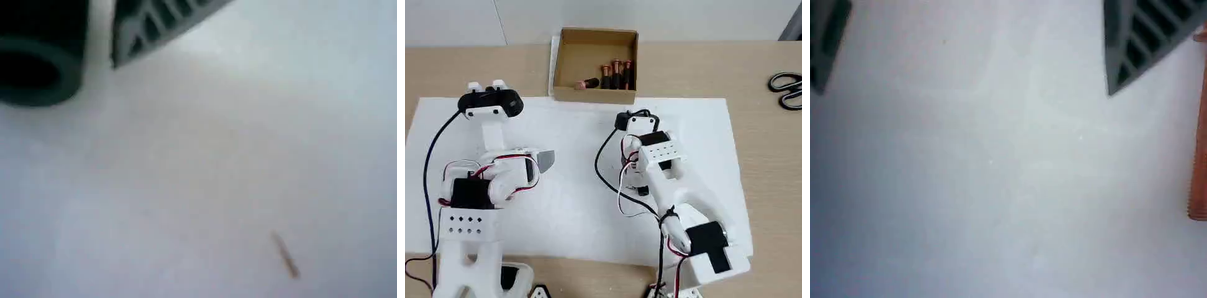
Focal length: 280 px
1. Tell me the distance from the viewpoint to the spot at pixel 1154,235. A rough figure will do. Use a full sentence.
From the look of it, the spot at pixel 1154,235 is 9 inches from the camera.
